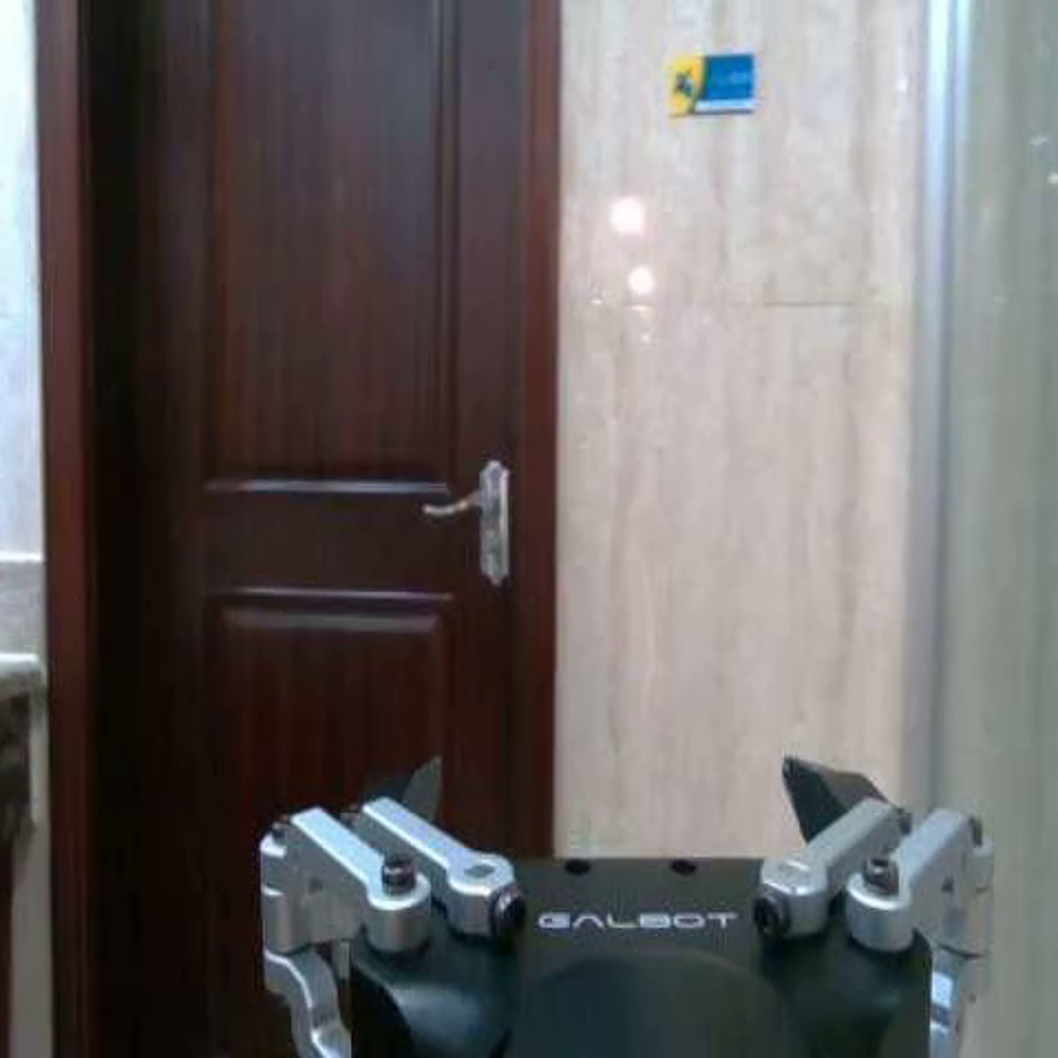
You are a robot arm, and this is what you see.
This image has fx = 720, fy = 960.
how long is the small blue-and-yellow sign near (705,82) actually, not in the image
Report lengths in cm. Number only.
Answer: 12.6
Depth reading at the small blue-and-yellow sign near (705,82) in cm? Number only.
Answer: 105.5
